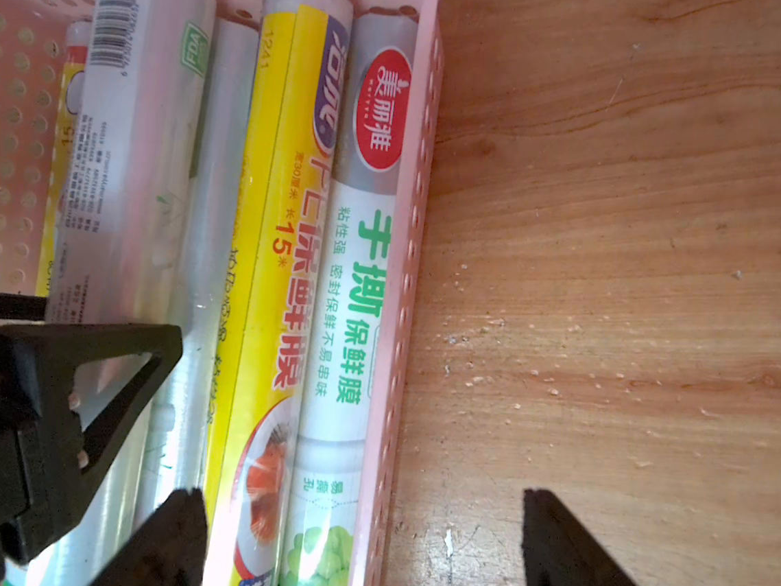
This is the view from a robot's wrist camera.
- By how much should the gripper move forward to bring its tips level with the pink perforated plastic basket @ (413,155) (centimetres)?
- Roughly 10.5 cm
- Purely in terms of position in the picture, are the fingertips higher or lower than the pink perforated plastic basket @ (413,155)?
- Lower
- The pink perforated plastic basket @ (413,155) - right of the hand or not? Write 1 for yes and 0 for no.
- 1
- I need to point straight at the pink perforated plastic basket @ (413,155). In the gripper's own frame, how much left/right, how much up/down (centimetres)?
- Right 1.4 cm and up 4.3 cm
